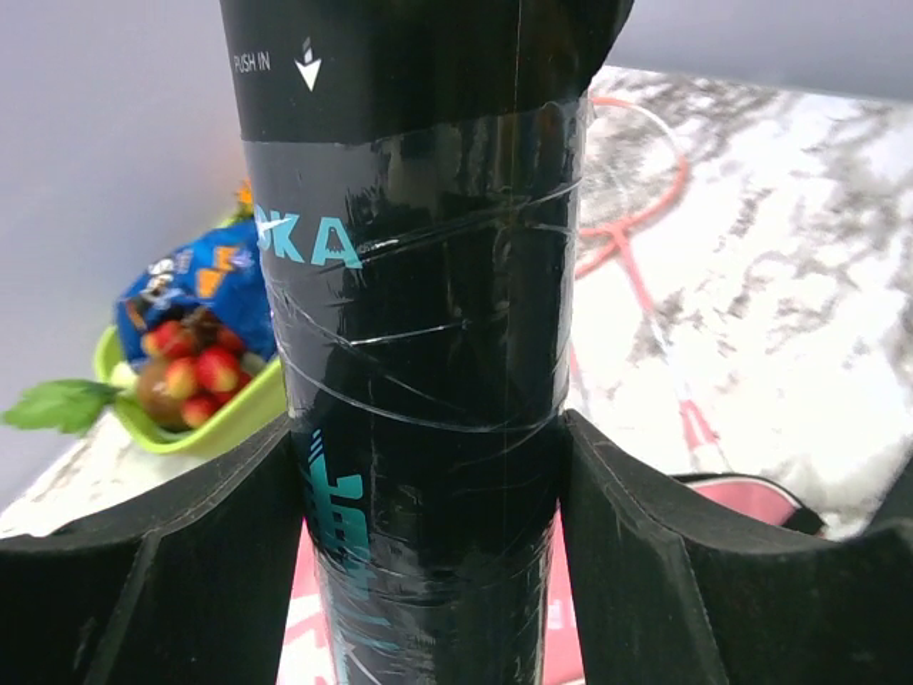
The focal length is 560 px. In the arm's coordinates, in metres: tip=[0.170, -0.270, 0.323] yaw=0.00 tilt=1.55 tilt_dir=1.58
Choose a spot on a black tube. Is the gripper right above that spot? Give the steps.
Black tube: pixel (414, 127)
Going straight down, the gripper lands at: (436, 419)
Offset right in the image ≈ 0.027 m, after correcting for the viewing angle (in raw pixels, the point is left of the landing spot)
Offset up in the image ≈ 0.001 m
Image right, in the arm's axes = (cos(yaw), sin(yaw)) = (cos(0.00), sin(0.00)) = (1.000, 0.000)
Image up, in the arm's axes = (-sin(yaw), cos(yaw)) = (0.000, 1.000)
Move = offset right × image right + offset up × image up = 0.027 × (1.000, 0.000) + 0.001 × (0.000, 1.000) = (0.027, 0.001) m
Target = tip + move = (0.170, -0.270) + (0.027, 0.001) = (0.197, -0.269) m
Length of the move = √(0.027² + 0.001²) = 0.027 m
Lined up (within 0.02 m)? 0.027 ≥ 0.02, so no
